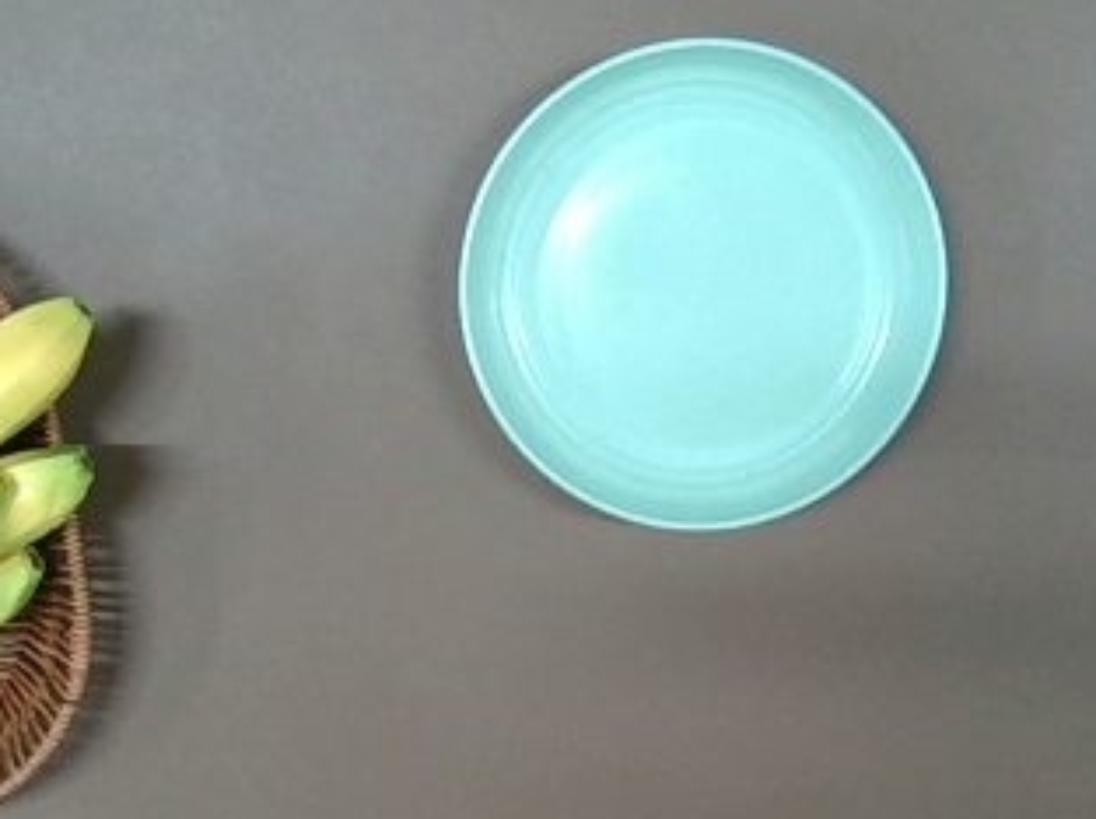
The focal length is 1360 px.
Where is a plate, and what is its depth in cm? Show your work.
Location: (702, 285)
Edges: (460, 285), (950, 285)
Size in pixels = 950 - 460 = 490 px
Physical size: about 20.1 cm
Distance from the camera = focal length * physical size / size in pixels = 1360 * 20.1 / 490 = 55.8 cm
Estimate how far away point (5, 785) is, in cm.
59.4
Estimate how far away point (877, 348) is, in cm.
56.8
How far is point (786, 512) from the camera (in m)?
0.576
